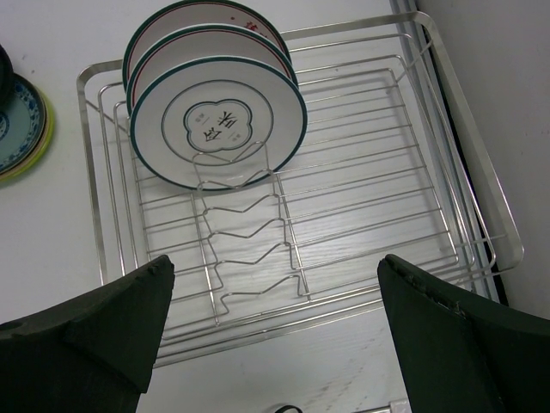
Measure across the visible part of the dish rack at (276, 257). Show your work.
Physical size ≈ 43.6 cm
Edges: (94, 222), (482, 143)
Size in pixels = sqrt((482 - 94)^2 + (222 - 143)^2) = 396 px
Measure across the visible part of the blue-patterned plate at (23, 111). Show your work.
Physical size ≈ 10.5 cm
Edges: (22, 77), (22, 160)
Size in pixels = 160 - 77 = 83 px
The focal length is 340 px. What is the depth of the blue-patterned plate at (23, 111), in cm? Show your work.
Depth = focal length * physical size / size in pixels = 340 * 10.5 / 83 = 43.0 cm
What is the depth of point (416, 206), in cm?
44.5
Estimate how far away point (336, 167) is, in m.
0.45
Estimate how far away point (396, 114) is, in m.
0.47
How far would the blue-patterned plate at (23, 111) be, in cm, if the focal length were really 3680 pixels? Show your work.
Depth = focal length * physical size / size in pixels = 3680 * 10.5 / 83 = 465.5 cm
